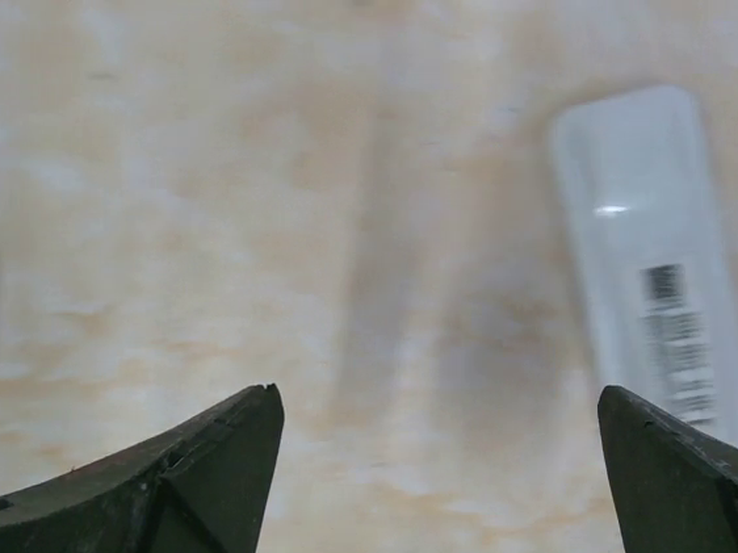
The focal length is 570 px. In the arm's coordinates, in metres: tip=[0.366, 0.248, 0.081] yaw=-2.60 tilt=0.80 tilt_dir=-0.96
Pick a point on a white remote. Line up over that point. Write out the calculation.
White remote: at (655, 250)
Going straight down, the gripper lands at: (450, 362)
Gap right in the image ≈ 0.073 m
Gap up in the image ≈ 0.042 m
Image right, in the arm's axes = (cos(yaw), sin(yaw)) = (cos(-2.60), sin(-2.60)) = (-0.857, -0.516)
Image up, in the arm's axes = (-sin(yaw), cos(yaw)) = (0.516, -0.857)
Move = gap right * image right + gap up * image up = 0.073 * (-0.857, -0.516) + 0.042 * (0.516, -0.857) = (-0.041, -0.074) m
Goal = tip + move = (0.366, 0.248) + (-0.041, -0.074) = (0.325, 0.174) m
Length of the move = sqrt((-0.041)^2 + (-0.074)^2) = 0.085 m
Lined up before the move (within 0.02 m)? 0.085 >= 0.02, so no
